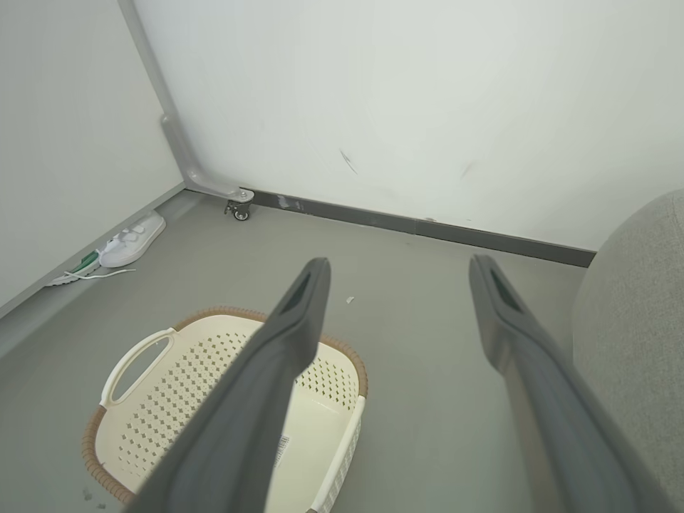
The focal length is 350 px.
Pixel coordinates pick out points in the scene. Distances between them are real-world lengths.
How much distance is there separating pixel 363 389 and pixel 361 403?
0.020 metres

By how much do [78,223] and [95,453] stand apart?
0.517 m

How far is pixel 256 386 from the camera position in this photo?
70 millimetres

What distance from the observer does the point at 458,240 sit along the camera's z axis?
0.753 m

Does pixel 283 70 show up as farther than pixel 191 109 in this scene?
No

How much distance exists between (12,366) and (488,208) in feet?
3.042

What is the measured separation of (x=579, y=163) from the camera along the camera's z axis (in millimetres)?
542

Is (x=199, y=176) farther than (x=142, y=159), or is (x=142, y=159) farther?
(x=199, y=176)

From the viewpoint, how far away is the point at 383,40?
55.6 centimetres

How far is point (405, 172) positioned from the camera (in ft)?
2.299

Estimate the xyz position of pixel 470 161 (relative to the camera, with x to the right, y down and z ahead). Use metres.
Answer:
(0.236, -0.175, 0.625)

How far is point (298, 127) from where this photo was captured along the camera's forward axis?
2.434 feet

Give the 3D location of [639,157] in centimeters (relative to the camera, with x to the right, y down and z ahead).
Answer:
(46.3, -15.6, 49.4)

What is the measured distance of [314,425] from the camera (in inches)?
20.20

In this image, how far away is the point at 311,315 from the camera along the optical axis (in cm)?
8.8

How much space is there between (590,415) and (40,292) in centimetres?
94.2

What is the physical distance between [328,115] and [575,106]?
16.97 inches

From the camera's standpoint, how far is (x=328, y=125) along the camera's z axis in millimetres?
708

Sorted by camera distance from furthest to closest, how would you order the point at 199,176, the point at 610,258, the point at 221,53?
the point at 199,176, the point at 221,53, the point at 610,258

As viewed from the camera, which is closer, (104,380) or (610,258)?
(610,258)

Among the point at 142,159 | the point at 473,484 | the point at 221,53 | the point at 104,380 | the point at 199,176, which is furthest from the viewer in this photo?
the point at 199,176

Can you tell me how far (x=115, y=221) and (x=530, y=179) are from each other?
848 mm

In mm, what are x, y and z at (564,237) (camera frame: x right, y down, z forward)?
(431, -37, 640)
